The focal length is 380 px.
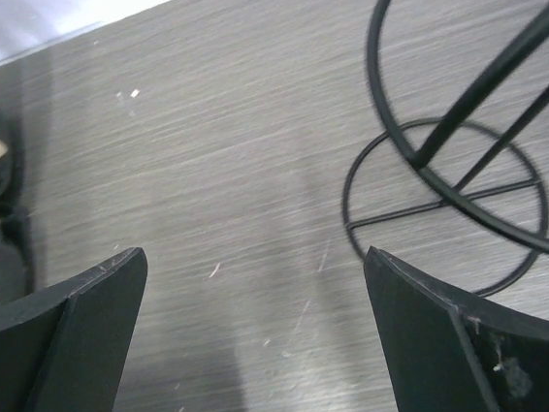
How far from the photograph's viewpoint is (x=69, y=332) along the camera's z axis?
89 millimetres

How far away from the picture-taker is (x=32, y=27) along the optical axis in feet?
1.440

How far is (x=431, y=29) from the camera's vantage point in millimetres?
337

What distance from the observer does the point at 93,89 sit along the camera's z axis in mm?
408

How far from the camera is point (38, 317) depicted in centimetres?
7.8

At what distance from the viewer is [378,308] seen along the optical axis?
5.31 inches

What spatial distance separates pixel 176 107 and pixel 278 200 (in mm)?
147

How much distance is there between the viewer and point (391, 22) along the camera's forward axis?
0.347 metres

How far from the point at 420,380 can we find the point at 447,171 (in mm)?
232

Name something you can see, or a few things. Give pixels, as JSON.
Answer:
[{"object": "black wire stand", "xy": [444, 135]}]

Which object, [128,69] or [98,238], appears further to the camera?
[128,69]

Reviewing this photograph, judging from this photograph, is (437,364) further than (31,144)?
No

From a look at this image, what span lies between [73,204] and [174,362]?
7.41 inches

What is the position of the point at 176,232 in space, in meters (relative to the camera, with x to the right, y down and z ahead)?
(-0.088, 0.023, 0.337)

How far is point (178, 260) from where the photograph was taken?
329 millimetres

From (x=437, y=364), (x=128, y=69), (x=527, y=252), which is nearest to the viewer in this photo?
(x=437, y=364)

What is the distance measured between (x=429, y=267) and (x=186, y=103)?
0.264 m

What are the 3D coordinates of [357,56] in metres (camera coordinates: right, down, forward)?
(0.074, -0.134, 0.346)
